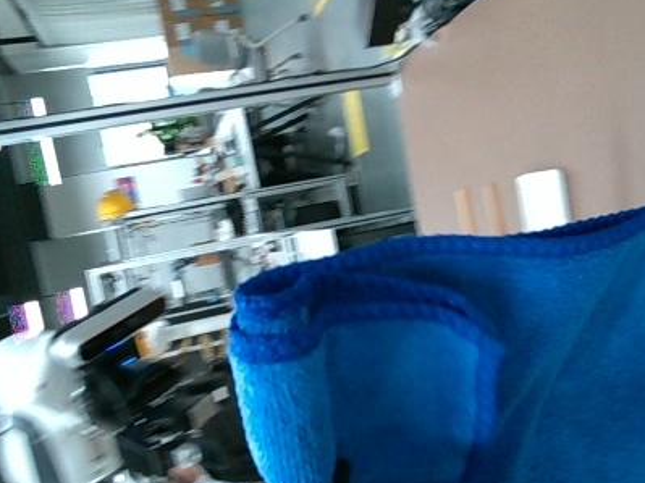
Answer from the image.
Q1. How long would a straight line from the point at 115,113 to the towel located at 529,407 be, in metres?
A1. 1.308

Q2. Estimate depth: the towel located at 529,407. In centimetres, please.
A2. 15.1

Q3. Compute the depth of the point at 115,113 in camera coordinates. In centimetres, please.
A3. 132.9

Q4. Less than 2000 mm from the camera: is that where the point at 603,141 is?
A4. Yes

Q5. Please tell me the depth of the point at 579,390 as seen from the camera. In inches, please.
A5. 6.1

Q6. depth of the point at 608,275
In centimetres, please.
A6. 14.8

